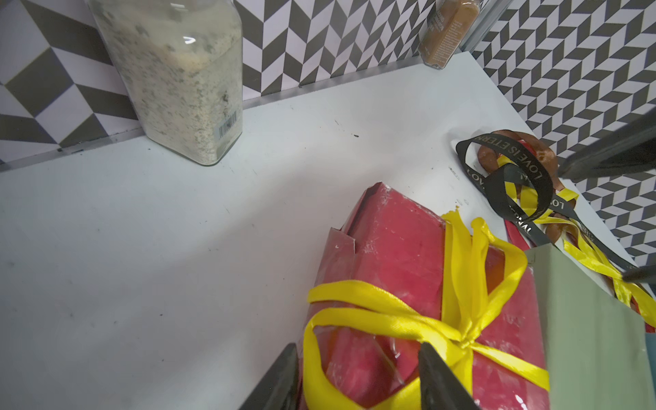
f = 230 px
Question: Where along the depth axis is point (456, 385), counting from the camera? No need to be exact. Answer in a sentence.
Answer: The camera is 7 cm from point (456, 385).

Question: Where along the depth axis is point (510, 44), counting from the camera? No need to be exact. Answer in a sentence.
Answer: The camera is 50 cm from point (510, 44).

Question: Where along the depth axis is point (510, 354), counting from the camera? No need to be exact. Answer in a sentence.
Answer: The camera is 11 cm from point (510, 354).

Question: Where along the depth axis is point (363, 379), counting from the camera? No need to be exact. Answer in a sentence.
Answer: The camera is 8 cm from point (363, 379).

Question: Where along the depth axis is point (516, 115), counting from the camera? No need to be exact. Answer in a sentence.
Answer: The camera is 49 cm from point (516, 115).

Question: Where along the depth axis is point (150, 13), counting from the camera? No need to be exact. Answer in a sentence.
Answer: The camera is 11 cm from point (150, 13).

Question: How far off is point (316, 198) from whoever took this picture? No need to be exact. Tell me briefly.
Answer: 22 cm, roughly.

